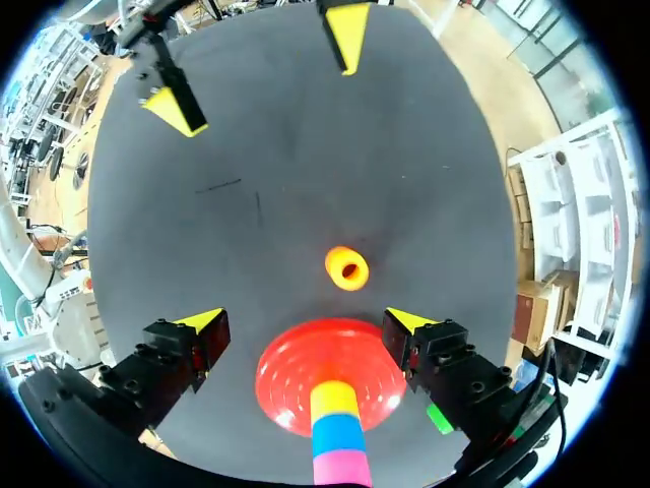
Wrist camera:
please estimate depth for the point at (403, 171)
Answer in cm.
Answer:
roughly 19.6 cm
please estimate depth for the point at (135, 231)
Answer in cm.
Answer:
roughly 21.1 cm
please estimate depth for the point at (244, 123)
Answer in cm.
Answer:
roughly 20.3 cm
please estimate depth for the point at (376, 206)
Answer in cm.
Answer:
roughly 19.7 cm
